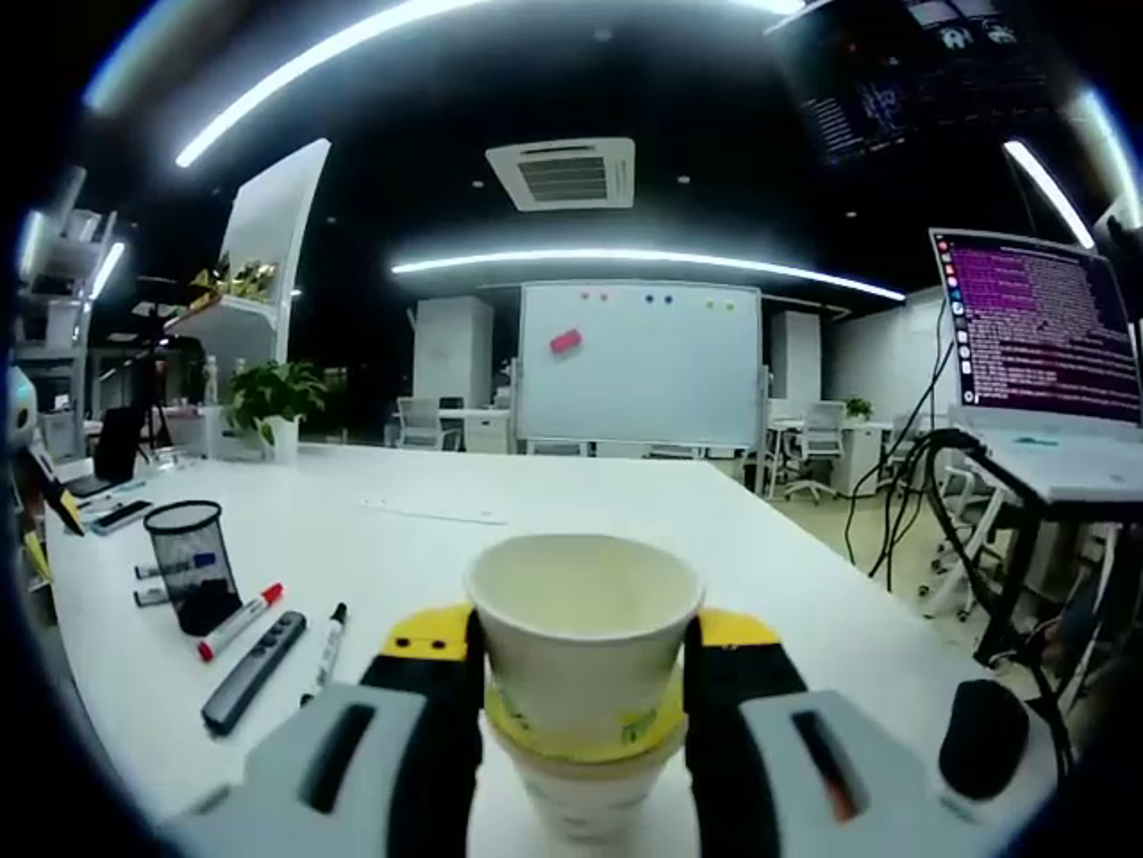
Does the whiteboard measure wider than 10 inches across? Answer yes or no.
Yes.

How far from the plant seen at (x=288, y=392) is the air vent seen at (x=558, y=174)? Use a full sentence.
Going straight from the air vent seen at (x=558, y=174) to the plant seen at (x=288, y=392) covers 88.9 inches.

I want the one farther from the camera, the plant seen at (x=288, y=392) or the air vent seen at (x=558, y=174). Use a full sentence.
Of the pair the plant seen at (x=288, y=392) and the air vent seen at (x=558, y=174), the one farther out is the air vent.

